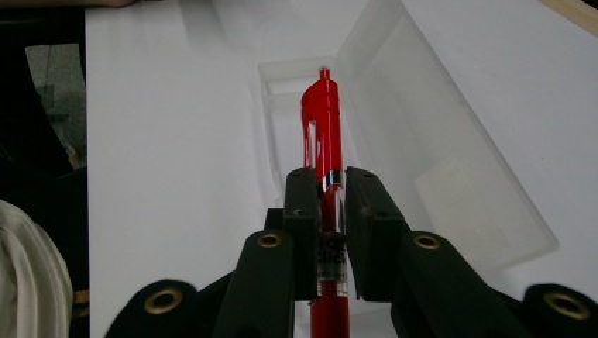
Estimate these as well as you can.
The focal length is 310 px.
Operator: From the camera's point of view, is pixel (484,258) or pixel (367,138) farther away?
Robot: pixel (367,138)
Operator: Compute the depth of pixel (484,154) in camera coordinates.
Robot: 142 millimetres
Operator: Tell me the depth offset from pixel (473,203) to pixel (102,248).
Robot: 54 millimetres
Operator: Need to know the nearer one: pixel (98,180) or pixel (358,217).
Robot: pixel (358,217)
Operator: Measure pixel (484,154) to pixel (473,203), straight line.
Robot: 24 millimetres
Operator: Estimate the true distance between pixel (98,180) and pixel (367,138).
Robot: 210 millimetres
